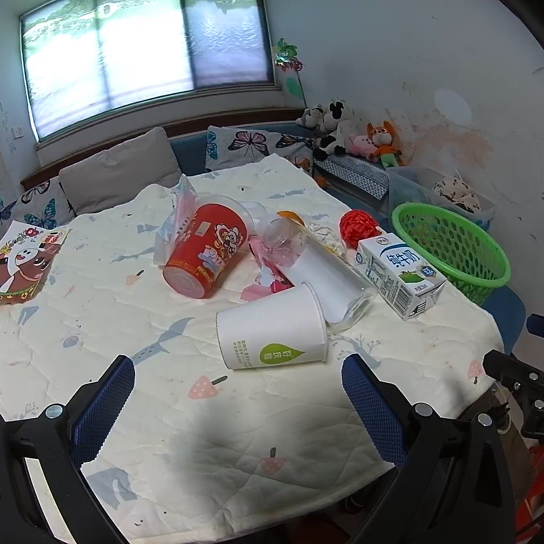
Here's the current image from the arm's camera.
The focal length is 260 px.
Prompt: Which would the camera see as farther away: the red printed cup at (221, 223) or the white paper cup at (279, 327)?
Response: the red printed cup

Prompt: Can I get the width of the white paper cup at (279, 327)?
Response: 56 millimeters

Prompt: What is the maximum extent of the red printed cup at (221, 223)?
Response: 133 millimeters

